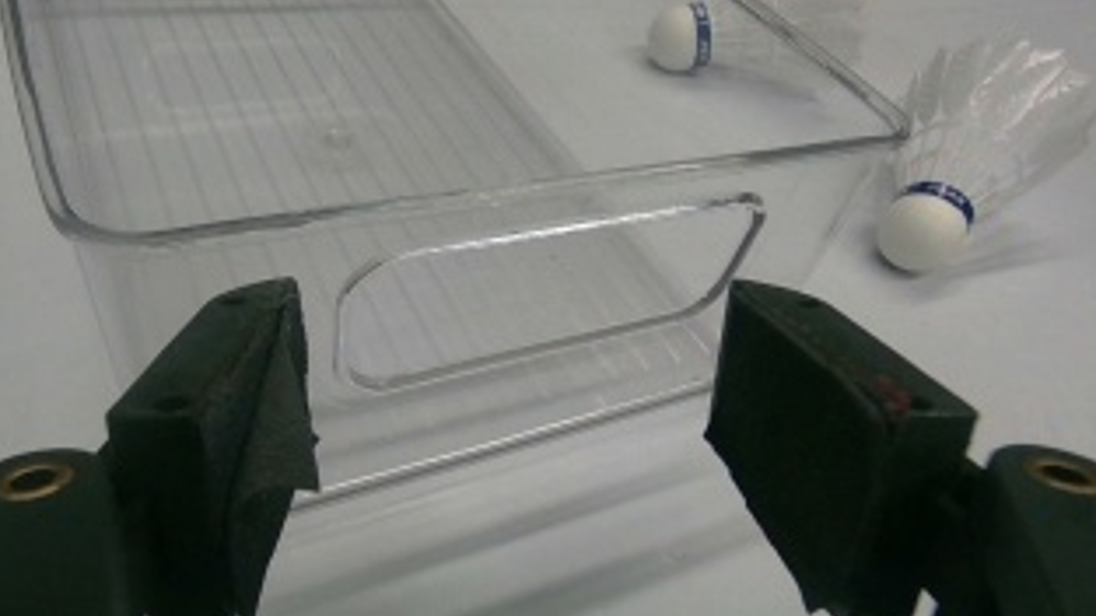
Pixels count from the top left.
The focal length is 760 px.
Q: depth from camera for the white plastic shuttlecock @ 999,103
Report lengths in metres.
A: 0.246 m
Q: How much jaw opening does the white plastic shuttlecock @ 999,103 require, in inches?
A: 2.1 in
